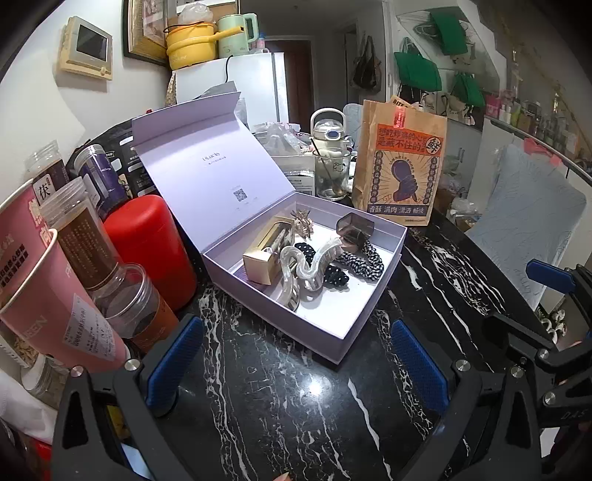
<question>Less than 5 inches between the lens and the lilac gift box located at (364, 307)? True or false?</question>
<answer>False</answer>
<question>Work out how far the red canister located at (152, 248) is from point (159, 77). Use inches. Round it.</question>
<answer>40 inches</answer>
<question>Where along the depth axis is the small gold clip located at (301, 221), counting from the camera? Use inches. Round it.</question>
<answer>16 inches</answer>
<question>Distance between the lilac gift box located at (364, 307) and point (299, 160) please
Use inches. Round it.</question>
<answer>14 inches</answer>
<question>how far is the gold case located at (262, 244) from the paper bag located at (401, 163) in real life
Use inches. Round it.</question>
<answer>11 inches</answer>
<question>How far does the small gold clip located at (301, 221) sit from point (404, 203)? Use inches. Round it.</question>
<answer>8 inches</answer>
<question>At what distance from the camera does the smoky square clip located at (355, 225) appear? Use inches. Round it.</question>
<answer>13 inches</answer>
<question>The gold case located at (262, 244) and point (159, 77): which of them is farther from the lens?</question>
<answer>Point (159, 77)</answer>
